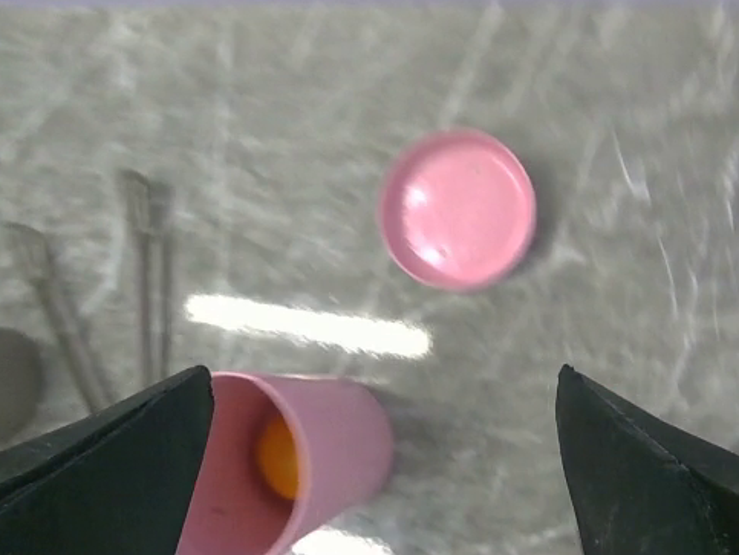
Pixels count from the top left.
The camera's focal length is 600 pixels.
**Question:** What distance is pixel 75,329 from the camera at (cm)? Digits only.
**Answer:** 54.7

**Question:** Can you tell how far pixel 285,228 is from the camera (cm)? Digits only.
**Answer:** 50.1

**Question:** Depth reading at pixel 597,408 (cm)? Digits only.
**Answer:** 11.2

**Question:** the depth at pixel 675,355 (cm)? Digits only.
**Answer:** 39.5

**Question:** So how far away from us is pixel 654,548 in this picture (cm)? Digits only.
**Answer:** 8.5

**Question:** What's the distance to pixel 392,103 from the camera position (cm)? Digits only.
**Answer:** 49.2

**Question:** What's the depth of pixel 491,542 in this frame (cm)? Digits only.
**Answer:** 40.9

